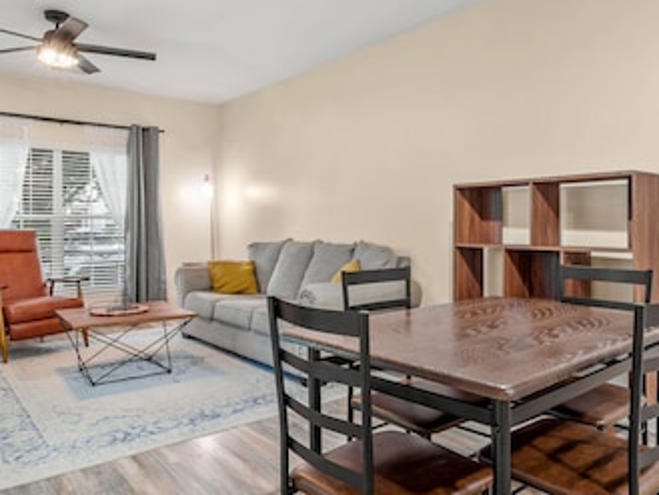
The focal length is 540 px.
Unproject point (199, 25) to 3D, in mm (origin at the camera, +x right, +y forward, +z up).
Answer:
(-994, 4156, 1723)

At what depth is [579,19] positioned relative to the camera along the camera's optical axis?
3062 mm

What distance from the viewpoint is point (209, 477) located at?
2.48m

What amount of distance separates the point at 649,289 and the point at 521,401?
46.7 inches

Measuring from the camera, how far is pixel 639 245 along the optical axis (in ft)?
8.44

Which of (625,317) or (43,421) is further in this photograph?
(43,421)

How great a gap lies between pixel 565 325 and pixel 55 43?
3780 mm

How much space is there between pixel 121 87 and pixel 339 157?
279 centimetres

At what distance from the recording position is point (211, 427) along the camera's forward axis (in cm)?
305

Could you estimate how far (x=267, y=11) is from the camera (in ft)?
12.7

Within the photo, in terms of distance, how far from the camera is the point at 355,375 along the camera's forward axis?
1320 millimetres

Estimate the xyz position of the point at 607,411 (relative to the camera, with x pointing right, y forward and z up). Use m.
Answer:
(0.97, 1.84, -0.57)

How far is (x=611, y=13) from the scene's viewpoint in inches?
115

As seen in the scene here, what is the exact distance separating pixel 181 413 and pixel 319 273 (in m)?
1.72

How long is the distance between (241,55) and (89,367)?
2.92 m

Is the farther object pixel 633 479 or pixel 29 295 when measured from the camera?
pixel 29 295

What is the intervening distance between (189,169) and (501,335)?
18.2 ft

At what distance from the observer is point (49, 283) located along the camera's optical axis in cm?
556

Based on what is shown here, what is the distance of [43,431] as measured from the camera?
3.04 m

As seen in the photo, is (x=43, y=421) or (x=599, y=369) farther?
(x=43, y=421)

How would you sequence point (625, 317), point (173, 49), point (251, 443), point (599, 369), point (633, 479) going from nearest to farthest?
point (633, 479) < point (599, 369) < point (625, 317) < point (251, 443) < point (173, 49)

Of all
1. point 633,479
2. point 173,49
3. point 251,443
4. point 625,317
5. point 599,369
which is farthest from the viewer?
point 173,49

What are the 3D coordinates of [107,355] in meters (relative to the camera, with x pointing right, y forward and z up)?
(-1.86, 4.65, -0.90)
